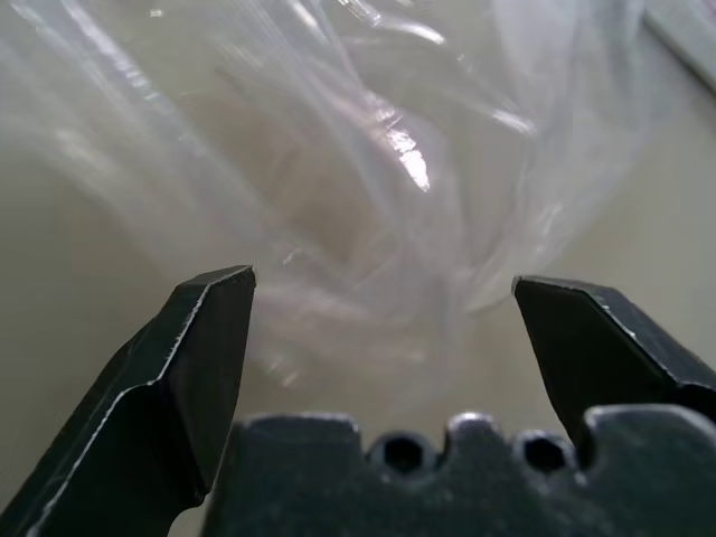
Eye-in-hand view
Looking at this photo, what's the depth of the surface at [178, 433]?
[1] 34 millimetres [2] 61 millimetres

2

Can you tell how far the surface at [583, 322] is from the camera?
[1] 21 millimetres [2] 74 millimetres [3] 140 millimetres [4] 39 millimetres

2

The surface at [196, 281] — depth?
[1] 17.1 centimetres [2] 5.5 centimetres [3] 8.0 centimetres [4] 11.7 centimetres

3

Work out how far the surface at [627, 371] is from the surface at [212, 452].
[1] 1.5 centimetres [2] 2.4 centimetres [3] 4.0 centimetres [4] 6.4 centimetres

4

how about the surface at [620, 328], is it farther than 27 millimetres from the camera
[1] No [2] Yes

2

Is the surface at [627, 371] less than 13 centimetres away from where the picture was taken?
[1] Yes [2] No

1

